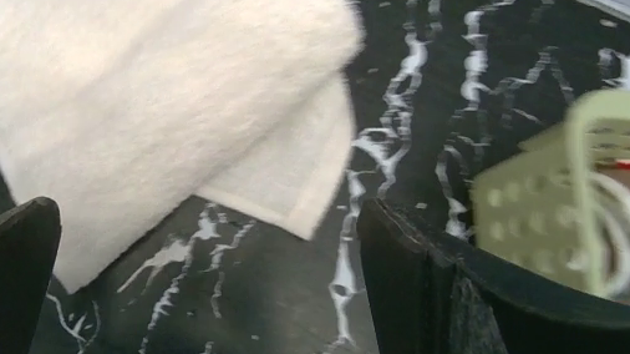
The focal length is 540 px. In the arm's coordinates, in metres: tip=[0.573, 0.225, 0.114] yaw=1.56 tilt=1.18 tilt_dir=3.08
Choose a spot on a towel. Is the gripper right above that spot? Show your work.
Towel: pixel (126, 178)
Going straight down, the gripper lands at: (192, 248)
Error right in the picture ≈ -0.028 m
Error up in the picture ≈ 0.025 m
Picture right, in the arm's axes = (cos(yaw), sin(yaw)) = (cos(1.56), sin(1.56)) = (0.011, 1.000)
Picture up, in the arm's axes = (-sin(yaw), cos(yaw)) = (-1.000, 0.011)
Move = error right × picture right + error up × picture up = -0.028 × (0.011, 1.000) + 0.025 × (-1.000, 0.011) = (-0.025, -0.028) m
New position = tip + move = (0.573, 0.225) + (-0.025, -0.028) = (0.548, 0.197) m
Distance to move = √((-0.025)² + (-0.028)²) = 0.038 m
Lined up (within 0.02 m)? 0.038 ≥ 0.02, so no
